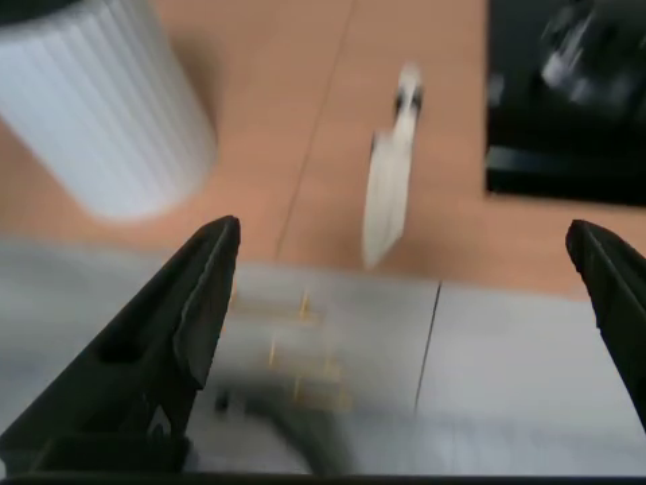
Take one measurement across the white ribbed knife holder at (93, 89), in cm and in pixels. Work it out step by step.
Physical size: about 14.5 cm
Opposite edges: (30, 148), (161, 29)
Size in the image = sqrt((161 - 30)^2 + (148 - 29)^2) = 177 px
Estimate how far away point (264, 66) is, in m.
0.53
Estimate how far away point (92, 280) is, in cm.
58.0
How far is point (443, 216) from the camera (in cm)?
41.3
